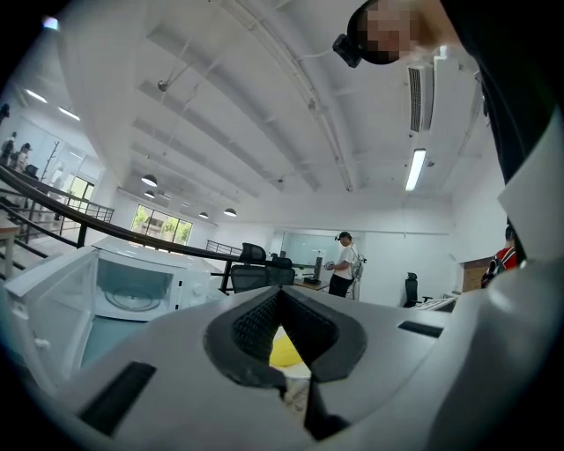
Q: Along the viewing direction, how far away is the spot at (275,224)?
A: 500 cm
Q: Along the viewing direction, how far away is the spot at (266,237)?
A: 538 cm
Q: Along the viewing direction, how far away is the spot at (381,136)?
A: 195 cm
Q: Along the viewing direction, how far away is the spot at (369,113)?
A: 163 cm
Q: Along the viewing direction, how far away is the spot at (374,244)?
A: 306 cm
Q: Along the viewing direction, how far away is the spot at (181,272)?
A: 43 cm
Q: distance camera the spot at (397,284)
A: 241 cm
Q: From the spot at (275,224), how far is the spot at (369,113)?
A: 424 cm
